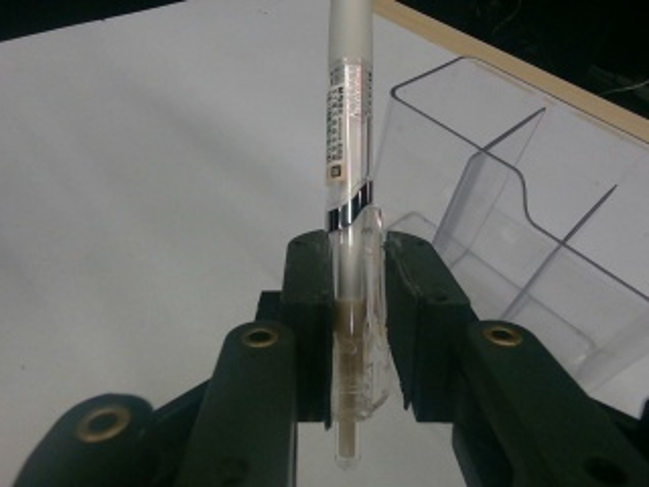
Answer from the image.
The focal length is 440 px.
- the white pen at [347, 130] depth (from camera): 8.9 centimetres
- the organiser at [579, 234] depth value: 19.5 centimetres
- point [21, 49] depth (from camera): 35.1 centimetres
